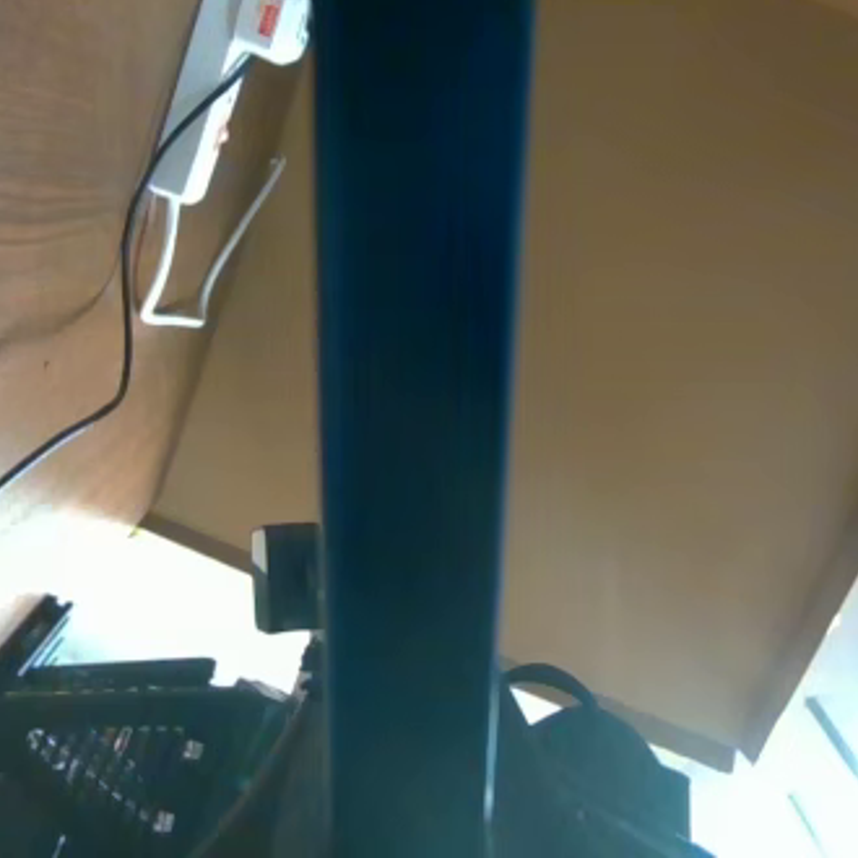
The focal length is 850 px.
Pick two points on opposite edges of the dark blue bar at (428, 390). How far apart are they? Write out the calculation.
Real span ~ 1.3 cm
Opposite edges: (321, 390), (508, 390)
Span in the image = 508 - 321 = 187 px
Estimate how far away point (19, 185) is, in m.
0.358
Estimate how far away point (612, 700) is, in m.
1.005
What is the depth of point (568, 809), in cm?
6.3
